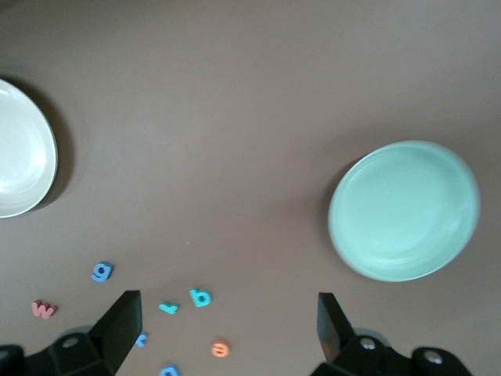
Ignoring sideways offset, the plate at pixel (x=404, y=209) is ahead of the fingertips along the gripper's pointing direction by 26.9 centimeters.
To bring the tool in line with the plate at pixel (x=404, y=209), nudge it right.
